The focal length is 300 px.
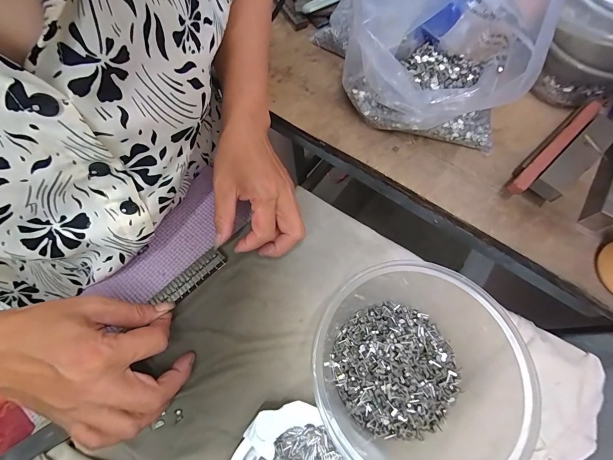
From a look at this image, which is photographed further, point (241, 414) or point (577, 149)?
point (577, 149)

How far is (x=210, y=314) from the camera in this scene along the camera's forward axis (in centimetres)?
26.8

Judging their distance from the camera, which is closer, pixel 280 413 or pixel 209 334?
pixel 280 413

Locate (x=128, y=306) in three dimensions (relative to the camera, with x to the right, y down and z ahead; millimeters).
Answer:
(-143, 61, 233)

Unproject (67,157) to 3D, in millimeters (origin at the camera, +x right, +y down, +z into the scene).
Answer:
(-147, -44, 177)

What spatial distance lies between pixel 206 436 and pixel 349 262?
190 millimetres

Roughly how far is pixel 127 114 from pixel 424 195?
0.259m

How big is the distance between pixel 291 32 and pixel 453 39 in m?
0.196

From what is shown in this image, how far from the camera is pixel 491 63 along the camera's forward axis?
0.301 metres

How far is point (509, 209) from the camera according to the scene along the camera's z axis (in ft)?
0.969

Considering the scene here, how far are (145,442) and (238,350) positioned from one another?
0.095 m

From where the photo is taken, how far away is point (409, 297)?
0.273 meters

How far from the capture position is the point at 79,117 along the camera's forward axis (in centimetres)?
16.0

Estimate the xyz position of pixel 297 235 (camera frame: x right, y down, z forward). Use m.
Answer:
(-0.008, 0.005, 0.264)

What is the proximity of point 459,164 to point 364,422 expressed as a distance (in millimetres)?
257

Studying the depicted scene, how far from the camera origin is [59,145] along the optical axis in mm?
168

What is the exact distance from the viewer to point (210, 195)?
0.319m

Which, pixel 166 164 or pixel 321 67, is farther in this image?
pixel 321 67

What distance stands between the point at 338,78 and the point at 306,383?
0.332 metres

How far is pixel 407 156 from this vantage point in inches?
12.44

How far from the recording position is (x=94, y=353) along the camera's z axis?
18.8cm

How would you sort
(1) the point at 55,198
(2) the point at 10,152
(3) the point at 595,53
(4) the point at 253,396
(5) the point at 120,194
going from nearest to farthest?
(2) the point at 10,152 → (1) the point at 55,198 → (5) the point at 120,194 → (4) the point at 253,396 → (3) the point at 595,53

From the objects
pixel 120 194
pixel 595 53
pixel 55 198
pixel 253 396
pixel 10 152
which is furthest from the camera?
pixel 595 53
